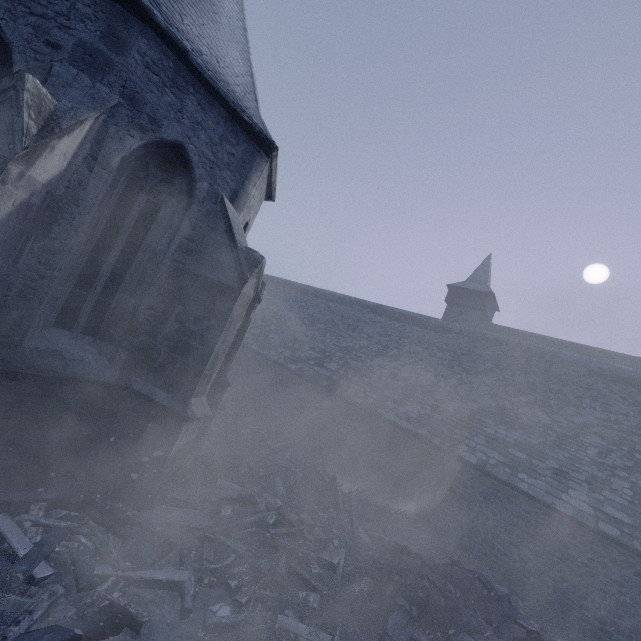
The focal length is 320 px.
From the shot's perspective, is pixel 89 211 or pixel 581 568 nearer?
pixel 89 211

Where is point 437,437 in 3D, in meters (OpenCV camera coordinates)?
(4.34, 4.34, 11.93)

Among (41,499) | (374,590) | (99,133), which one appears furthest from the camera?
(374,590)

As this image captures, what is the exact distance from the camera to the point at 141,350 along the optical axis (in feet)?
19.3

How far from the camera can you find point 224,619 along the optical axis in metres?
4.52

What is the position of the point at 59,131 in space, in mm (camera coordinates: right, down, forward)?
(-3070, -2222, 3771)

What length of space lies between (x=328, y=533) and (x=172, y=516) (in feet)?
13.3

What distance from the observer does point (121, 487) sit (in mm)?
5430

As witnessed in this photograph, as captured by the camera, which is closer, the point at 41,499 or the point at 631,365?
the point at 41,499

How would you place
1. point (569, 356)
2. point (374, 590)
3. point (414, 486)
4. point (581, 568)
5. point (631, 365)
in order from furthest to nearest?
point (631, 365) → point (569, 356) → point (414, 486) → point (581, 568) → point (374, 590)

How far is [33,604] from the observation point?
3684 millimetres

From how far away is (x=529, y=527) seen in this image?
962 cm

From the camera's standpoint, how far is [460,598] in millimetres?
7082

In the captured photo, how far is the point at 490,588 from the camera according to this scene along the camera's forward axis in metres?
7.75

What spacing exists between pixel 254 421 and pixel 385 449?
5.73 m

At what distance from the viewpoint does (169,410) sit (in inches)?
218

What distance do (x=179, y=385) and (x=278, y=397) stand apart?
11475 millimetres

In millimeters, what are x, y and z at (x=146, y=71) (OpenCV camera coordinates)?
(-2539, -3637, 4684)

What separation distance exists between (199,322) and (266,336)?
14383mm

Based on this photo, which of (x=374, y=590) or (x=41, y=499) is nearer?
(x=41, y=499)

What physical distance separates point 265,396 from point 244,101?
14.0 meters

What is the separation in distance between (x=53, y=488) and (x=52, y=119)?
5536 millimetres

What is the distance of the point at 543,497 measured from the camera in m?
9.58
